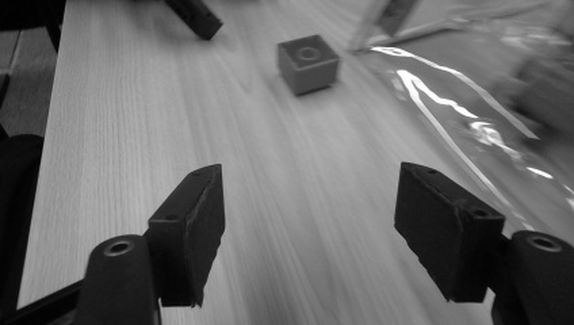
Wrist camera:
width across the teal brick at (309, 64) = 3.8 cm
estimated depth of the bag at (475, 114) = 18.5 cm
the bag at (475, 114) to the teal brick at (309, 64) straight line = 11.0 cm
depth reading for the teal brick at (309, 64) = 18.5 cm
